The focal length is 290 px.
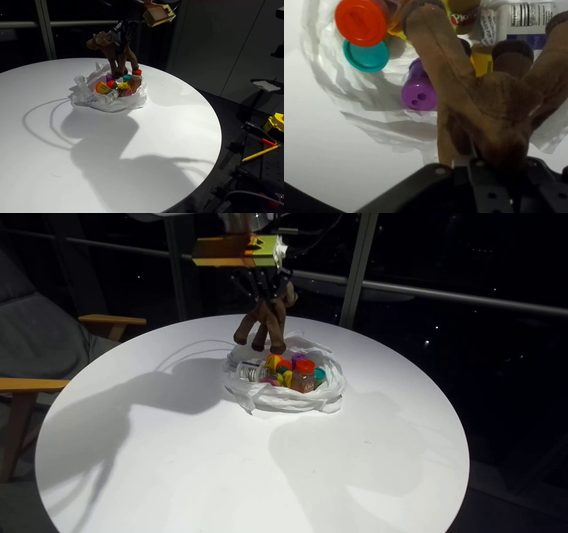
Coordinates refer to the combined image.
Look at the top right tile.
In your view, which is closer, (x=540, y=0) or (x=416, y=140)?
(x=540, y=0)

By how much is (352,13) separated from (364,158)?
1.155 feet

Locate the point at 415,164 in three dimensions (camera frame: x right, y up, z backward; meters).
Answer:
(-0.019, -0.107, -0.531)

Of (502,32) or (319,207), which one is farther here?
(319,207)

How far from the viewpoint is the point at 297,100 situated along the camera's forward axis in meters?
0.462

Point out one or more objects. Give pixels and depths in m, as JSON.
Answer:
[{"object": "teal-lidded tub", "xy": [366, 55], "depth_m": 0.327}, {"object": "white bottle", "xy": [521, 22], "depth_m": 0.285}, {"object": "purple container", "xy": [419, 93], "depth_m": 0.342}]

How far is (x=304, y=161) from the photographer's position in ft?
1.866

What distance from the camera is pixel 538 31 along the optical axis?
28.3 cm

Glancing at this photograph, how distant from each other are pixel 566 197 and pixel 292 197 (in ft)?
2.265

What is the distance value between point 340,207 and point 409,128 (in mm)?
436

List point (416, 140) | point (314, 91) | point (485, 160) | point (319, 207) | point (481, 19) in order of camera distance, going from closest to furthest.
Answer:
point (485, 160)
point (481, 19)
point (416, 140)
point (314, 91)
point (319, 207)

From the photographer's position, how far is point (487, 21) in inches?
11.76

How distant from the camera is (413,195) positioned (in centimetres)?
10.4

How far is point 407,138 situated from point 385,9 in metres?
0.147

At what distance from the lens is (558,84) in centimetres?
13.3

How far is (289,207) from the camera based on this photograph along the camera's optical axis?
2.224 feet

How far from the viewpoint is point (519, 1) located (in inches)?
11.49

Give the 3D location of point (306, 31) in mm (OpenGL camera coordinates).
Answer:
(-132, 82, -324)
